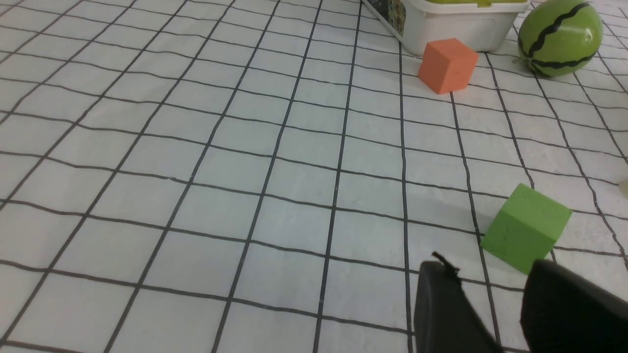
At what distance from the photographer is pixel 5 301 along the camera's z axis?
0.22 meters

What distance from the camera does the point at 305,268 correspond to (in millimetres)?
258

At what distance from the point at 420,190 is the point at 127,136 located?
0.21 m

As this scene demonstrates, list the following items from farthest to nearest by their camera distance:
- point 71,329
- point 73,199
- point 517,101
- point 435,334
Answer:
point 517,101 > point 73,199 > point 71,329 > point 435,334

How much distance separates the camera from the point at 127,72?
1.255ft

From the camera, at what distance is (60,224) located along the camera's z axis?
0.26 m

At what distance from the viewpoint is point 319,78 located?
1.354 ft

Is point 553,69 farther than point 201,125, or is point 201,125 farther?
point 553,69

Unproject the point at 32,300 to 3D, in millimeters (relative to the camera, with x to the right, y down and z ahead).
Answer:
(-143, 60, 224)

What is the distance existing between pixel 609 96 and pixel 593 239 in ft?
0.75

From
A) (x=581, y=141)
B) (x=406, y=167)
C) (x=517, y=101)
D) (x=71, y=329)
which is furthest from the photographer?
(x=517, y=101)

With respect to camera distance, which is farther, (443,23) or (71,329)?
(443,23)

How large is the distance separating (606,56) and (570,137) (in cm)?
21.7

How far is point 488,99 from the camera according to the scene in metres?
0.42

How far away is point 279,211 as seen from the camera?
288 millimetres

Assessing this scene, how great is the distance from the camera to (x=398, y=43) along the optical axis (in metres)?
0.48

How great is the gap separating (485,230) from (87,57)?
358 mm

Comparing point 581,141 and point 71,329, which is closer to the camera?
point 71,329

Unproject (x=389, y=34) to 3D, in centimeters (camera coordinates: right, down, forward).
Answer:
(8.2, -16.6, 49.8)

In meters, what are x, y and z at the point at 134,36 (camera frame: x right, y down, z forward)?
(-0.175, -0.141, 0.429)

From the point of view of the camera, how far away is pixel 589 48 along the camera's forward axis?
0.43 meters

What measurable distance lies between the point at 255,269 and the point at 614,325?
0.631 ft

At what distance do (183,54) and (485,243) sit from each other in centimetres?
31.0
